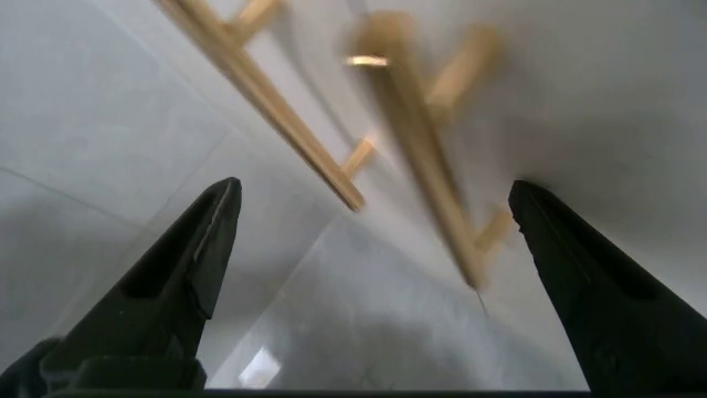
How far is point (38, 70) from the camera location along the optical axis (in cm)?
42.0

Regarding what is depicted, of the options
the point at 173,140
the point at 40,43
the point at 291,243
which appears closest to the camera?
the point at 40,43

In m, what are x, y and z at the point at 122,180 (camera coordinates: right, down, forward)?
(-0.354, -0.028, 0.555)

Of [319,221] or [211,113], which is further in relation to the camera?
[319,221]

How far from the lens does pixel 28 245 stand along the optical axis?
531 millimetres

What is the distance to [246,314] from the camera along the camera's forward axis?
2.769 ft

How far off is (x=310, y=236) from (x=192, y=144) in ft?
1.188

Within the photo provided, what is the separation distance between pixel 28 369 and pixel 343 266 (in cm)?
55.5

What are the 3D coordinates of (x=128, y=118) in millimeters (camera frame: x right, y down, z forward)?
(-314, -113, 506)

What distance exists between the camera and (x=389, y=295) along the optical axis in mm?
774

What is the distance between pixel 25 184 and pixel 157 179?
0.160 meters

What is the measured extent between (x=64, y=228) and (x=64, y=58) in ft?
0.868

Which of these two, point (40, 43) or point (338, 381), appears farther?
point (338, 381)

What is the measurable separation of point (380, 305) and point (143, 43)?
62.6 cm

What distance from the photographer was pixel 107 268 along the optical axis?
2.066 feet

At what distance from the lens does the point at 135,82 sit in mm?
487

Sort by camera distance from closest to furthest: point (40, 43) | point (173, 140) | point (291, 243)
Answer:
point (40, 43), point (173, 140), point (291, 243)

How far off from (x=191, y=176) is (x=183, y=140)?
0.066 metres

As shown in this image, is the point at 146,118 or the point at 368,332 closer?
the point at 146,118

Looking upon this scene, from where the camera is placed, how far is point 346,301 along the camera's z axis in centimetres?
81.8

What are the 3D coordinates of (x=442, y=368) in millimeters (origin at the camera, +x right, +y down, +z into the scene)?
(168, 315, 670)

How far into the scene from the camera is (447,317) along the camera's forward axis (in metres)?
0.701

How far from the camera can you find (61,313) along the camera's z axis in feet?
2.017
